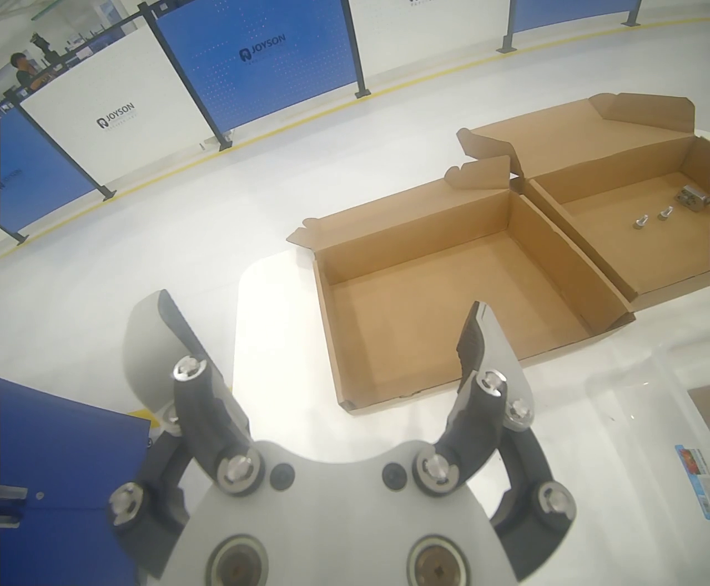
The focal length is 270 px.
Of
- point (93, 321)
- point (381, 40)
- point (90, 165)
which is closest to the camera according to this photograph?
point (93, 321)

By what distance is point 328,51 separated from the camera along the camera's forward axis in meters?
2.343

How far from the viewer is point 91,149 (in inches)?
97.45

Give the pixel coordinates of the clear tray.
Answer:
(659, 389)

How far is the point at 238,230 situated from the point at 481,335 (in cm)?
202.8

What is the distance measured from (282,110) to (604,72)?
2.906m

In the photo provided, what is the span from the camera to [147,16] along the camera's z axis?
1.811 metres

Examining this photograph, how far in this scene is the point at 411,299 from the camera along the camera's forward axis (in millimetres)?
398

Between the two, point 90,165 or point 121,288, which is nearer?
point 121,288

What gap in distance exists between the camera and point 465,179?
0.522m

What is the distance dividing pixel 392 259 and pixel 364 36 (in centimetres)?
296.0

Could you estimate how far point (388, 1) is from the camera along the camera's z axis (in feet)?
6.932

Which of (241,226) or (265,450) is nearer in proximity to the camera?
(265,450)

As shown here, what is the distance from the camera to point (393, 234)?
40.8cm

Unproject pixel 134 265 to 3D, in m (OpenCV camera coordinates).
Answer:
(-1.723, -0.217, 1.942)

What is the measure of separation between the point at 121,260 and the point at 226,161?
134.1cm

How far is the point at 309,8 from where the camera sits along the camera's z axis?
80.72 inches

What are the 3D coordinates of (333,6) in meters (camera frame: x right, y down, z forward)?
(-0.179, -2.432, 2.072)
